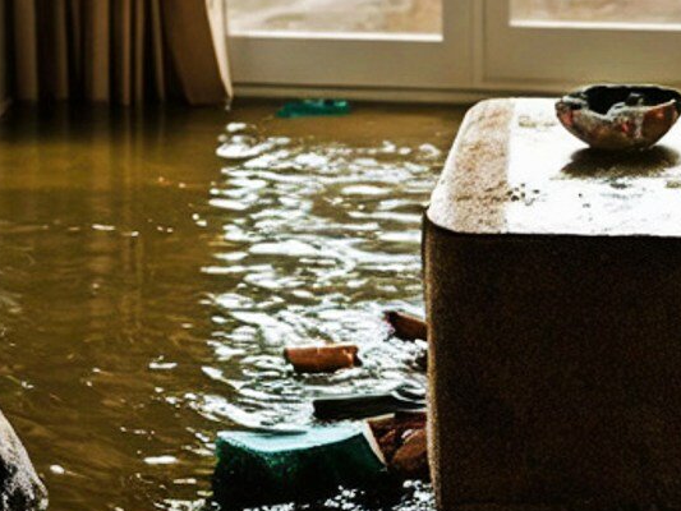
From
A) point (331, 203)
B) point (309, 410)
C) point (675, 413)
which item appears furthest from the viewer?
point (331, 203)

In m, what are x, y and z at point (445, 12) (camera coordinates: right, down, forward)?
(0.28, -0.67, 6.15)

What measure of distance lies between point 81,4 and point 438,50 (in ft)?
3.20

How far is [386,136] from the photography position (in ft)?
18.6

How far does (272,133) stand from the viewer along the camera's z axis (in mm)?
5732

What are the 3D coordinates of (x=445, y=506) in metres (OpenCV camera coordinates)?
(0.14, 0.33, 2.96)

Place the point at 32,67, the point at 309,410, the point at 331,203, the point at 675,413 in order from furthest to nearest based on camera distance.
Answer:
the point at 32,67
the point at 331,203
the point at 309,410
the point at 675,413

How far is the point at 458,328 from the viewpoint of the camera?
2888 millimetres

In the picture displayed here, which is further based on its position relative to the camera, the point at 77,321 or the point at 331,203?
the point at 331,203

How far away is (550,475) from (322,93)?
134 inches

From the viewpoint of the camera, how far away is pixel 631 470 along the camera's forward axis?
290 centimetres

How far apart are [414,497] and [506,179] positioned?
18.6 inches

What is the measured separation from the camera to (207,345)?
3802mm

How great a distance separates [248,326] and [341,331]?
171 mm

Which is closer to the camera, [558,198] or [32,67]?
[558,198]

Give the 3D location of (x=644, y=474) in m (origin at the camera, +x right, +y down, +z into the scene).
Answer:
(0.39, 0.28, 2.90)

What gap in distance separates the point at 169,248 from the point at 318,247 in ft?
0.97

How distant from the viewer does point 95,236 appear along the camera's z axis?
4615 mm

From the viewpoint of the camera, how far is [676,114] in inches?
134

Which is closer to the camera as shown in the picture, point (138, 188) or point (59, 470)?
point (59, 470)

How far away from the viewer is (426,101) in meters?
6.16

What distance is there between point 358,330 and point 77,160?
174 centimetres

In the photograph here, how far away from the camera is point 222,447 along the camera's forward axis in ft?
10.1
